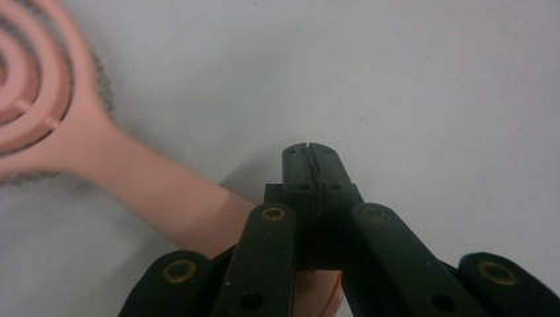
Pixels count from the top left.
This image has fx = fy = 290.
Report the depth value at the spot at 395,189.
13.5 centimetres.

Would you say the spot at 198,155 sits under 21 centimetres away from the camera?
Yes

Can you tell if the spot at 215,132 is more than 20 centimetres away from the camera?
No

Which one is closer to the lens, the spot at 425,241 or the spot at 521,120, in this image?
The spot at 425,241 is closest.

